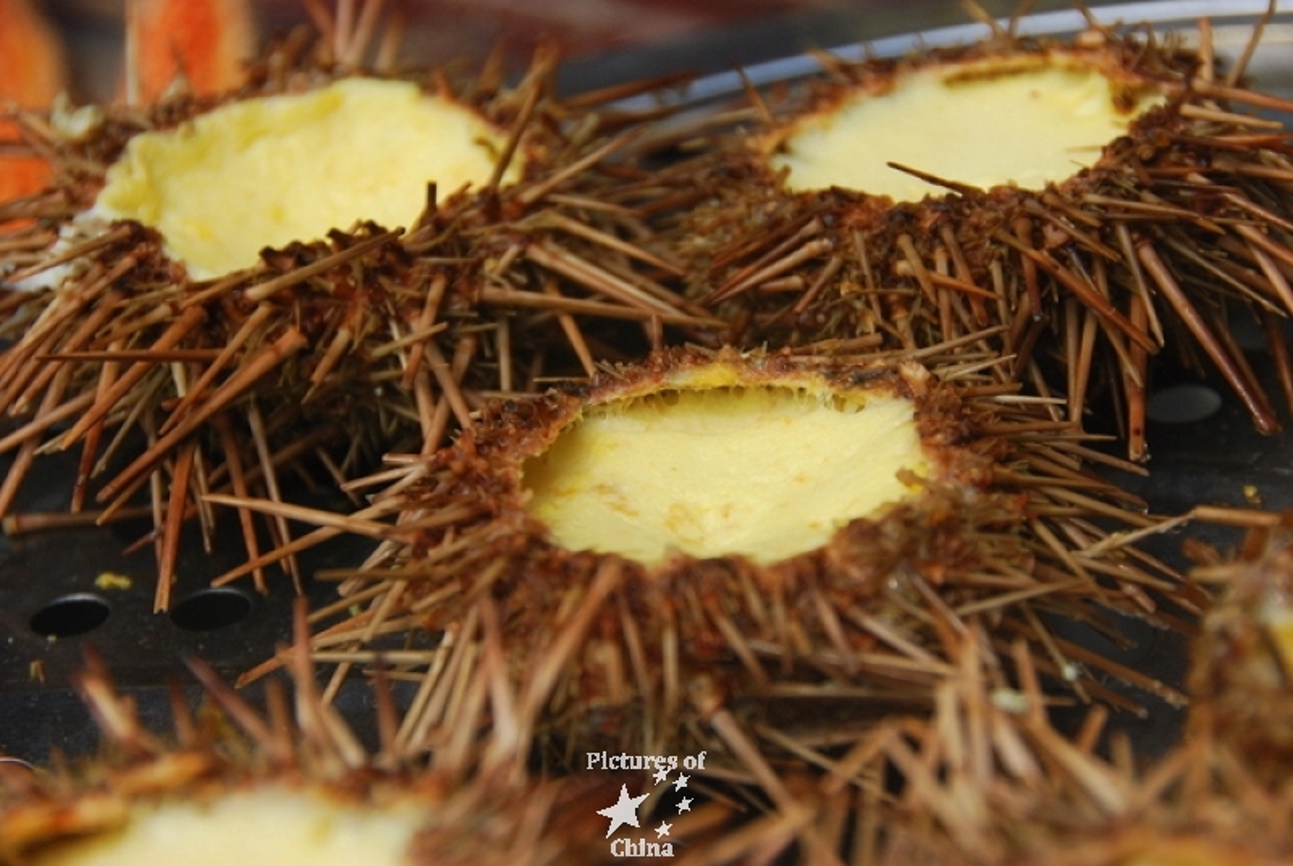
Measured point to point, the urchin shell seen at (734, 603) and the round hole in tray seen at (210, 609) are 9.1cm apart.
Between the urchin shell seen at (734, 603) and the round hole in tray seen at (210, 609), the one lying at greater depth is the round hole in tray.
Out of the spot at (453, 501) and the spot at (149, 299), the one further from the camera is the spot at (149, 299).
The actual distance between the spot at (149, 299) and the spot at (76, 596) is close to 4.2cm.
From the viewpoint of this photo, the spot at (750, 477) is 27.4cm away.
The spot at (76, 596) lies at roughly 30.2cm from the camera.
